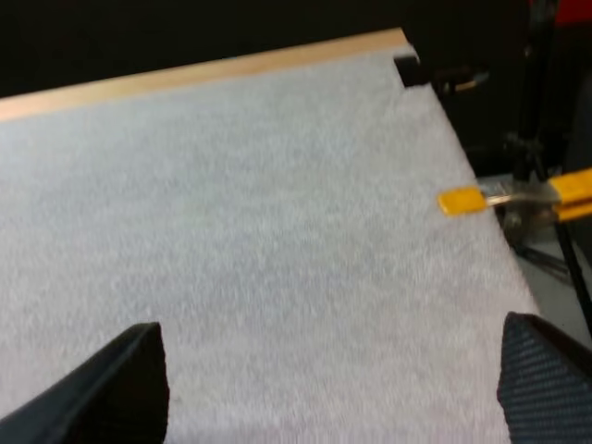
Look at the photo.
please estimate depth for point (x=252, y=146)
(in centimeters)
53.7
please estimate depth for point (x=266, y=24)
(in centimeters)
82.4
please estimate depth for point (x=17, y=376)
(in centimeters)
39.8
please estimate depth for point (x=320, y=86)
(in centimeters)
59.1
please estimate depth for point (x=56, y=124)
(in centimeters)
60.1
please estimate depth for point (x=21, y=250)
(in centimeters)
48.2
